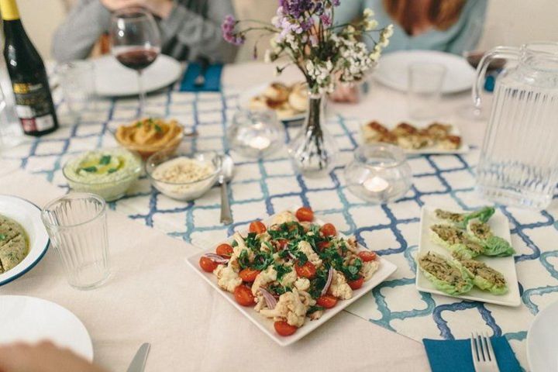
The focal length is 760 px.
The spot at pixel 126,32 has a depth from the camera of 1.41m.
The clear glass vase at 314,142 appears at a camera distance of 1.22m.
The distance from the camera to the wine glass at 136,43 is 1.42m.
The glass tumbler at 80,237 and the plate of pastry at 416,137 differ in depth, and the closer of them is the glass tumbler.
In the real scene, the clear glass vase at 314,142 and the plate of pastry at 416,137 are separated by 0.20m, point to point.
In this image, the depth of the cauliflower salad platter at 291,272 is roughly 0.96m.
Relative to the camera, the spot at pixel 300,98 sits at a depth of 1.39m.
Looking at the spot at pixel 25,307 and the spot at pixel 346,109, the one further back is the spot at pixel 346,109.
